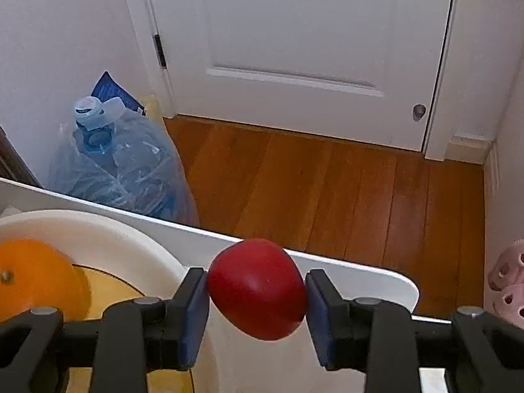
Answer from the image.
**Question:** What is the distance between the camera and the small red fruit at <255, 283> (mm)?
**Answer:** 132 mm

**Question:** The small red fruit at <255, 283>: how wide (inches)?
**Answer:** 1.0 in

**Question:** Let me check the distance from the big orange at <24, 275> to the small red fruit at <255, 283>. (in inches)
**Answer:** 5.1 in

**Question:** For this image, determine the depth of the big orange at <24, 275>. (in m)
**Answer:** 0.200 m

